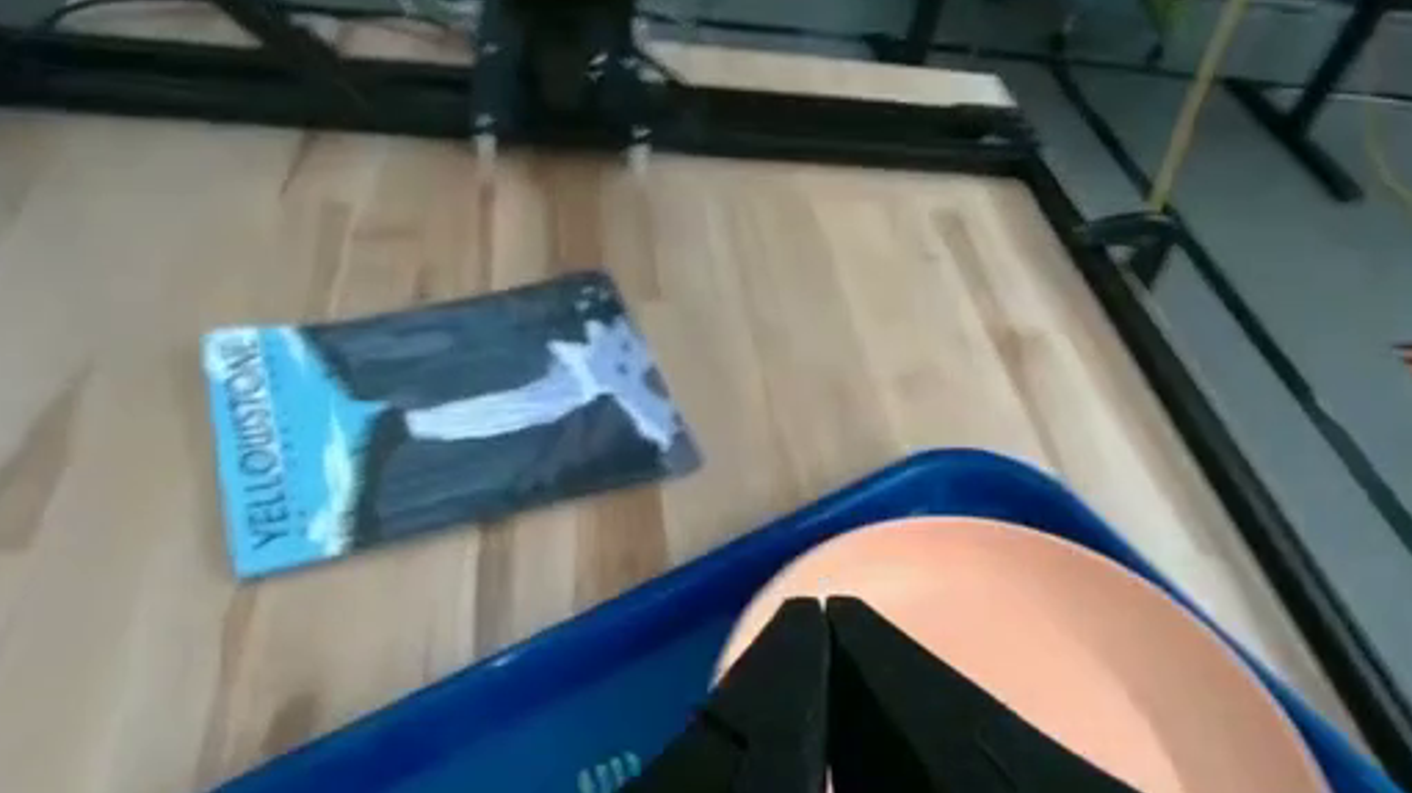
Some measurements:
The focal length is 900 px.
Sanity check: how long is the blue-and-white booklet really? 22.0 cm
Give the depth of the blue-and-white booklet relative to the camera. 45.1 cm
